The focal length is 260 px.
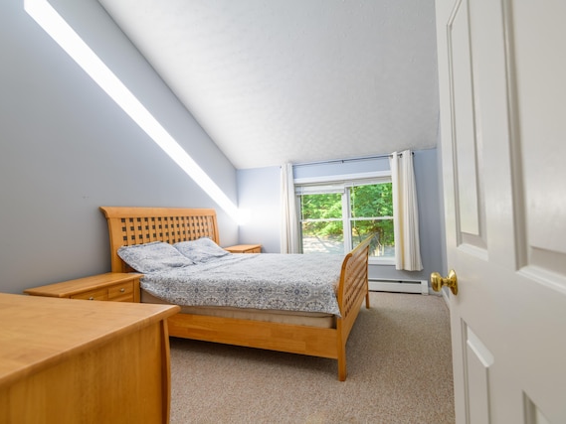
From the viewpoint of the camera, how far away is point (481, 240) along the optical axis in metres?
0.59

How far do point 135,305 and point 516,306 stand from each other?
1.07 m

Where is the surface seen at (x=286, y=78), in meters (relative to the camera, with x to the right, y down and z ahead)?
(0.06, -1.56, 3.08)

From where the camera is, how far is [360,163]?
4.18 m

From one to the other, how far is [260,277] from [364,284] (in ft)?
4.95

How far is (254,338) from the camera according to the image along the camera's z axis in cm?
208

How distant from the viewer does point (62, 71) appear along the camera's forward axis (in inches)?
93.2

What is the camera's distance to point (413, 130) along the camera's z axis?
3509 mm

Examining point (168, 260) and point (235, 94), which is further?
point (235, 94)

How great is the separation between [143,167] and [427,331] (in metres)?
3.46

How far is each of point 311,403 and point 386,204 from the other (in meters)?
3.22

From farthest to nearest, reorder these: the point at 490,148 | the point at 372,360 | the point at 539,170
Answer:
the point at 372,360 → the point at 490,148 → the point at 539,170

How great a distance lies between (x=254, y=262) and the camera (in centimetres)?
299

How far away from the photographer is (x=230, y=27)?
8.66 ft

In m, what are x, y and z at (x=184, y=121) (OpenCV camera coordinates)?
(-1.34, -1.25, 3.70)

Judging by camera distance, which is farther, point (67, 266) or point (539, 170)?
point (67, 266)

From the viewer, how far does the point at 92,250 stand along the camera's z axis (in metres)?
2.50

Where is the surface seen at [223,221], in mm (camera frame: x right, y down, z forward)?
(-977, 167, 4427)

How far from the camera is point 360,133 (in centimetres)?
368

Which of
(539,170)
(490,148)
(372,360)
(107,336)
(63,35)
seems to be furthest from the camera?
(63,35)

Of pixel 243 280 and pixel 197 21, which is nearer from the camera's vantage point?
pixel 243 280

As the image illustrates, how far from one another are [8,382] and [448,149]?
1175mm

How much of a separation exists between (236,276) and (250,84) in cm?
231
